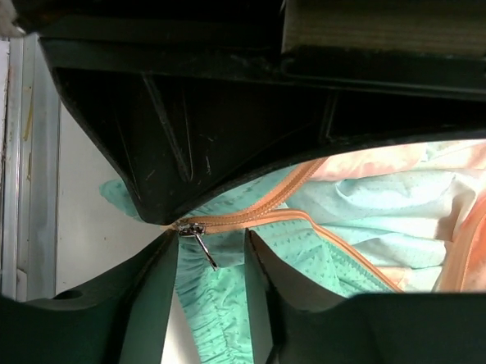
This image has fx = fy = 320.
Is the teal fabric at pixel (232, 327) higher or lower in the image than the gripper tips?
lower
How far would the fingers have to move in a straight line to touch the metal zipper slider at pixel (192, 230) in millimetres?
12 mm
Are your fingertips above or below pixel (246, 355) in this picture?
above
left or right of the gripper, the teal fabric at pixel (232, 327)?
right
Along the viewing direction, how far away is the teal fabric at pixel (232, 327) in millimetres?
213 mm
